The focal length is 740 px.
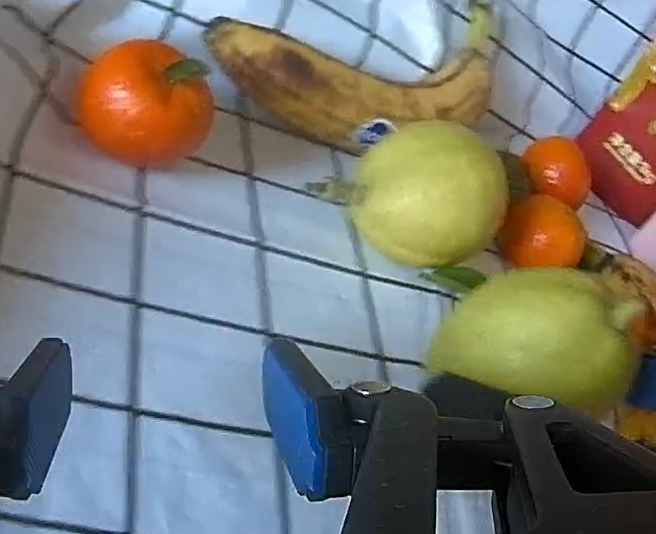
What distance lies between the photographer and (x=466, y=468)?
96 mm

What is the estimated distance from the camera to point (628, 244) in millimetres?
465

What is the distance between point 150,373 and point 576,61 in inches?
15.60

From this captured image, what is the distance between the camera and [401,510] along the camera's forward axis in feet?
0.251

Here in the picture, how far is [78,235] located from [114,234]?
13mm

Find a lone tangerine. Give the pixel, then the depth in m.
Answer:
(144, 103), 0.240 m

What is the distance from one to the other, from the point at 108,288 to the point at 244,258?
0.058m

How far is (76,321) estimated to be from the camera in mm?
209

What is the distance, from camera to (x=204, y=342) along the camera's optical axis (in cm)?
23.1

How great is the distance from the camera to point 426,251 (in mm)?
287

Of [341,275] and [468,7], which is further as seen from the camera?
[468,7]

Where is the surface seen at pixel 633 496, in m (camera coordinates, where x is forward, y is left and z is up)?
(0.077, -0.036, -0.026)

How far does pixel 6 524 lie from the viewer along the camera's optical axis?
6.33 inches

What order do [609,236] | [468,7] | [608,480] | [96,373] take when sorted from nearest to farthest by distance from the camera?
[608,480] < [96,373] < [468,7] < [609,236]

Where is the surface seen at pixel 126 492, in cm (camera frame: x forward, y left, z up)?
(18.6, 5.1, -6.1)

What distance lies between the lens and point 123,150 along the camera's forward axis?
0.246m

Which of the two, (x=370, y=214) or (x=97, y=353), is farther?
(x=370, y=214)

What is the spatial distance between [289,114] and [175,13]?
0.067 metres
